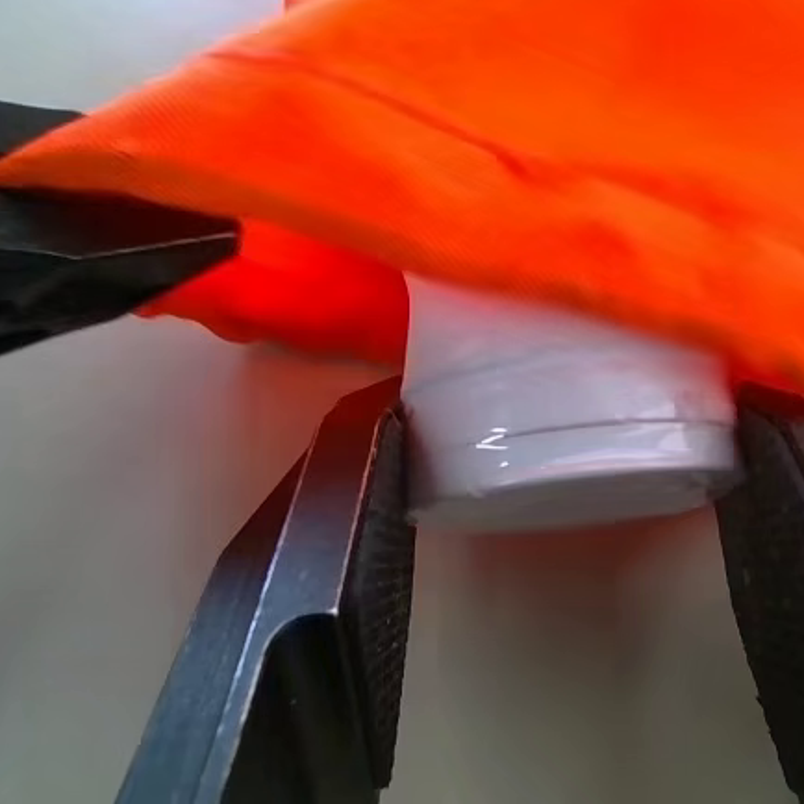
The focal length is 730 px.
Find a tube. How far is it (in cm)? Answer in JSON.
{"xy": [567, 421], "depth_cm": 7.4}
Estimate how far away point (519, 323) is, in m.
0.078
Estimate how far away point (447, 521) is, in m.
0.082
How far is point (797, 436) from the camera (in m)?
0.073
